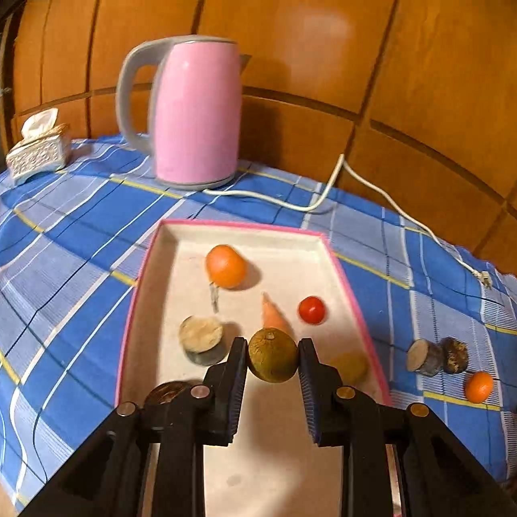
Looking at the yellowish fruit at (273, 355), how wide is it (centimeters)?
approximately 2.2 cm
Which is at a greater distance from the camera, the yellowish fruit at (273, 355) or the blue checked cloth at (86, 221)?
the blue checked cloth
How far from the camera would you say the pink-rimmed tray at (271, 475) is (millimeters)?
approximately 131 mm
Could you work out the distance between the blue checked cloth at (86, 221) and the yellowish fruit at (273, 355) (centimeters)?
approximately 33.3 cm
